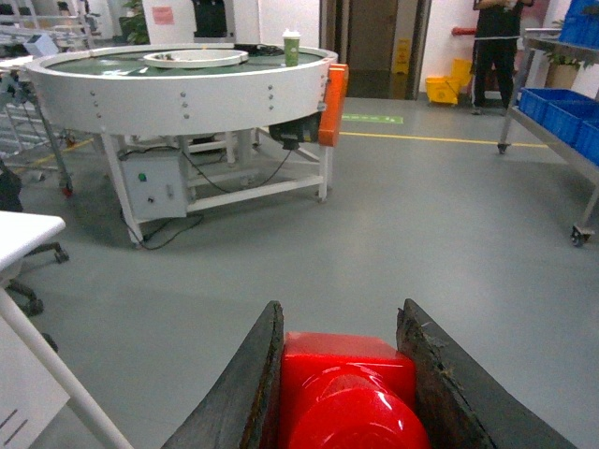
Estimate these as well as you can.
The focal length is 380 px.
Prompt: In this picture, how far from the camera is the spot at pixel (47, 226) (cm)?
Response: Maybe 67 cm.

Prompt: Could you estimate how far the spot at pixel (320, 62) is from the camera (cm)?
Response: Somewhere near 195 cm.

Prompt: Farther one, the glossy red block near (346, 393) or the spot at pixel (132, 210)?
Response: The spot at pixel (132, 210).

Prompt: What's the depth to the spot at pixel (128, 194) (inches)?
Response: Somewhere near 71 in.

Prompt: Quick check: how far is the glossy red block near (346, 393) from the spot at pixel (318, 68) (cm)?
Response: Estimated: 202 cm.

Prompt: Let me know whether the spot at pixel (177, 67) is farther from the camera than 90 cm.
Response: Yep

